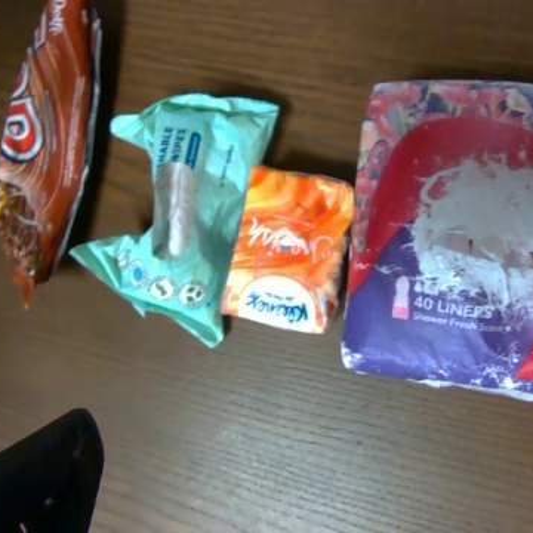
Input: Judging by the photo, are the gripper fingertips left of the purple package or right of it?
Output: Left
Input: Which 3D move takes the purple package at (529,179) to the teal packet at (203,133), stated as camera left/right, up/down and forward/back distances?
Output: 13.4 cm to the left, then 3.0 cm up, then 4.8 cm forward
